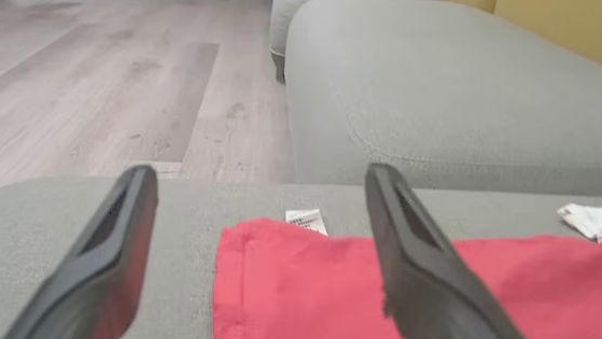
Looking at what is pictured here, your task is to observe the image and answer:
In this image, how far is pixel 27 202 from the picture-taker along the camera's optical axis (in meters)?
0.41

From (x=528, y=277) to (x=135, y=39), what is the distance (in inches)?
90.02

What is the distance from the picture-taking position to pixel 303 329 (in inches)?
10.79

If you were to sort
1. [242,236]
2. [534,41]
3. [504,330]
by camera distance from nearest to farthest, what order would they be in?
[504,330] → [242,236] → [534,41]

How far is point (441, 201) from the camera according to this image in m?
0.44

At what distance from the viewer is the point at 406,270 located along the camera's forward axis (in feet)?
0.27

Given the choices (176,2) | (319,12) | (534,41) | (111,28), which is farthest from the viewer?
(176,2)

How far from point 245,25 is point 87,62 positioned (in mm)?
997

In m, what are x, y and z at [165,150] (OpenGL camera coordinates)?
(-0.353, 0.051, -1.340)

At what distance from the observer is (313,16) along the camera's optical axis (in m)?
1.32

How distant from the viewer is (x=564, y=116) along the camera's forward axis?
0.70 meters

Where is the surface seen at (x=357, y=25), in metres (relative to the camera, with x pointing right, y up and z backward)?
(0.119, 0.313, -1.133)

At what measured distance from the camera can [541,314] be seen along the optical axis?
305mm

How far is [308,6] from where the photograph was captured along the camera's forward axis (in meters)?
1.47

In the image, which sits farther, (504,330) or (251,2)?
(251,2)

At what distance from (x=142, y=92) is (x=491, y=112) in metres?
1.30

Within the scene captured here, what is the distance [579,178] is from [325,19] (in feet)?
2.53

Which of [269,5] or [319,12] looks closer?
[319,12]

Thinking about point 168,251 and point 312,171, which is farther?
point 312,171

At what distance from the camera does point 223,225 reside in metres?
0.38

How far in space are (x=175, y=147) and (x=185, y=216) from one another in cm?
100.2

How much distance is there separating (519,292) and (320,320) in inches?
4.68

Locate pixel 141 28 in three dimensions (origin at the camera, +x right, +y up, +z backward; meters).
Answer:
(-0.793, 0.703, -2.526)
